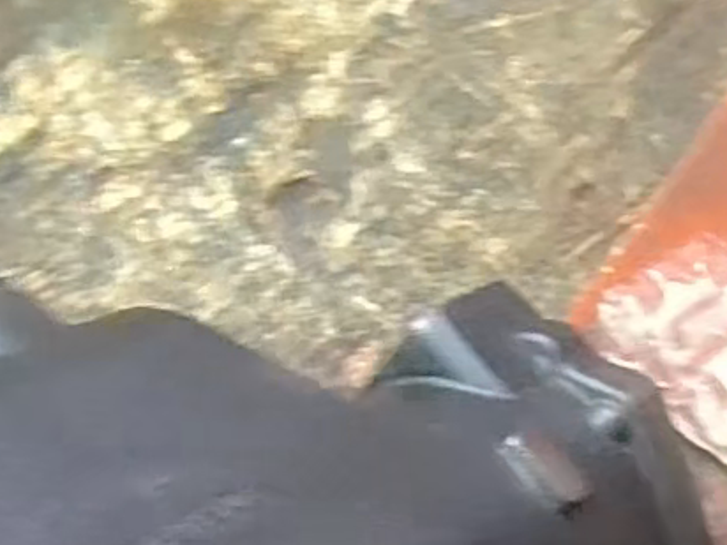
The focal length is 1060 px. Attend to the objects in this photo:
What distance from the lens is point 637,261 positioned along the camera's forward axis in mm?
561

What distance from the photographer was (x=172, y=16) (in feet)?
1.92

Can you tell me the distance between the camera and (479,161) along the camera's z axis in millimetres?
571

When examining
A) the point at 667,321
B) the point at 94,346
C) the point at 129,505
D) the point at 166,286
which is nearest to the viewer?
the point at 129,505

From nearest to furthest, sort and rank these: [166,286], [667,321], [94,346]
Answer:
[94,346], [667,321], [166,286]

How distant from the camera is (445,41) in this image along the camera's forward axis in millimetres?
566

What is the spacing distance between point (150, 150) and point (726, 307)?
1.060 feet

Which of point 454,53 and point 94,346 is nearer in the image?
point 94,346

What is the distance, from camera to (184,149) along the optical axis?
592 mm

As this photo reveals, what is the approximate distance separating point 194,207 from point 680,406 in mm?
287

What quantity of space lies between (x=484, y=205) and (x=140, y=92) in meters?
0.20

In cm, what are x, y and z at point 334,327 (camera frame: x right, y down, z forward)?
(-1.6, 3.1, 60.0)

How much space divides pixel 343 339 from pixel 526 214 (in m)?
0.12

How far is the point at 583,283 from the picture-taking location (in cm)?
57.1

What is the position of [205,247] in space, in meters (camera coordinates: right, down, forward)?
(-0.089, -0.014, 0.604)

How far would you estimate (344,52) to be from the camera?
0.57m

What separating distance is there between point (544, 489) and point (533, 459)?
0.01 metres

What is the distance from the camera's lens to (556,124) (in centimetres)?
56.0

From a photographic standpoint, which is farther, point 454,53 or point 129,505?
point 454,53

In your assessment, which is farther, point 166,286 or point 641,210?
point 166,286

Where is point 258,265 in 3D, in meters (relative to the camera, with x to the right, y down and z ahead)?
(-0.059, -0.004, 0.602)

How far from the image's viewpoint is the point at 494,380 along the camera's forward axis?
46.3 cm

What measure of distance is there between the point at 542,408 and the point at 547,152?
0.16 meters
